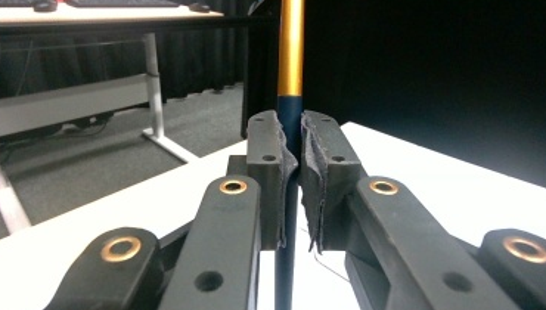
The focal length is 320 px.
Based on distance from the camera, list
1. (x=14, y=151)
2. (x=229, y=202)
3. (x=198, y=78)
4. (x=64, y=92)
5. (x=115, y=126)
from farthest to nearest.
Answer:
1. (x=198, y=78)
2. (x=115, y=126)
3. (x=14, y=151)
4. (x=64, y=92)
5. (x=229, y=202)

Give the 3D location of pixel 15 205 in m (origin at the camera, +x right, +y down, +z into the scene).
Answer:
(-1.004, 0.199, 1.211)

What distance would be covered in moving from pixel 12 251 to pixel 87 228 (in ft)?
0.21

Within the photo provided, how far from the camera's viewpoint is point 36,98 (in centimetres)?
134.4

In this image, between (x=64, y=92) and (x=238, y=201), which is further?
(x=64, y=92)

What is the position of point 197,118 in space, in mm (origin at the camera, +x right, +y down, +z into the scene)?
(-518, -247, 2168)

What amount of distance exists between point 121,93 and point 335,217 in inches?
68.27

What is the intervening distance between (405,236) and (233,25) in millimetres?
1287

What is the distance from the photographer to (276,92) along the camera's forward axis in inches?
56.46

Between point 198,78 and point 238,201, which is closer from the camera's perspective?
point 238,201

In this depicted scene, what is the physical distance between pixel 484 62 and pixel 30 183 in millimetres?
1769

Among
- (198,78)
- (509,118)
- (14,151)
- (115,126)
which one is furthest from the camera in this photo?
(198,78)

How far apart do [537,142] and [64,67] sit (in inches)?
77.14

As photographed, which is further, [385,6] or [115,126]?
[115,126]

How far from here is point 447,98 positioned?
0.89 m

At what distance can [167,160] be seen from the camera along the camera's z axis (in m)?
1.68

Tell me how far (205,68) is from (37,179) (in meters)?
1.37

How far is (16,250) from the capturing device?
11.40 inches

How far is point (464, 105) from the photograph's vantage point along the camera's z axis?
0.86 m

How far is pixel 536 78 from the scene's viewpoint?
72.8 centimetres

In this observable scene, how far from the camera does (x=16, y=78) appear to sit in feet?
4.86

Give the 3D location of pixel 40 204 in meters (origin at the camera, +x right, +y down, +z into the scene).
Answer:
(-0.966, 0.206, 1.295)

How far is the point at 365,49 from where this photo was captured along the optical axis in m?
1.10
